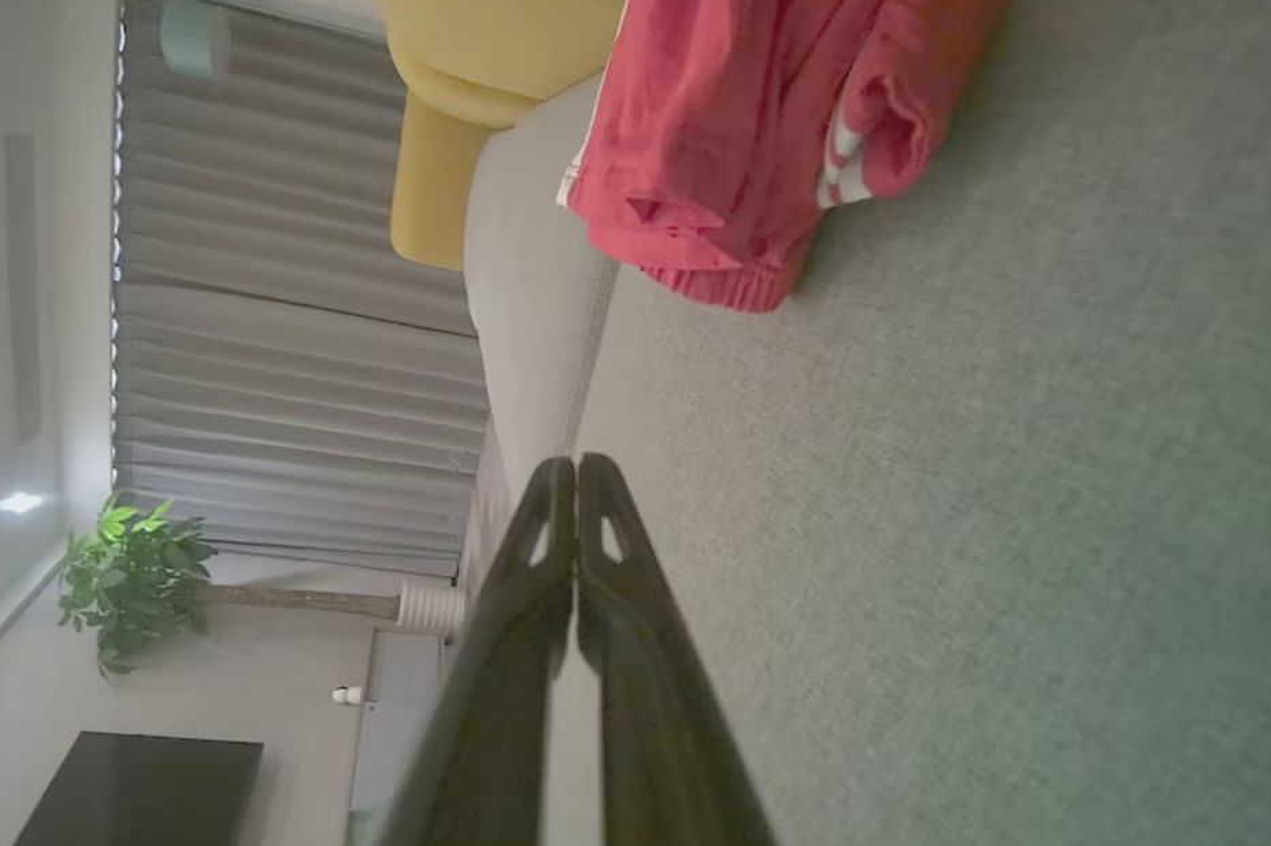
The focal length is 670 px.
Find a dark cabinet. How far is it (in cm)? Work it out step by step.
Location: (129, 793)
Edge pixels: (43, 796), (251, 796)
Size in the image = 251 - 43 = 208 px
Actual size: about 76.1 cm
Depth = focal length * actual size / size in the image = 670 * 76.1 / 208 = 245.1 cm
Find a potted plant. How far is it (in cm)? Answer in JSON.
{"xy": [129, 575], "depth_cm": 329.6}
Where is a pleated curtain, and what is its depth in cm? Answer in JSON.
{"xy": [293, 286], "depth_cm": 373.4}
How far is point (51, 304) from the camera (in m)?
3.405
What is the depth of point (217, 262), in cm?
360.3
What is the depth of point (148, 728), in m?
2.895
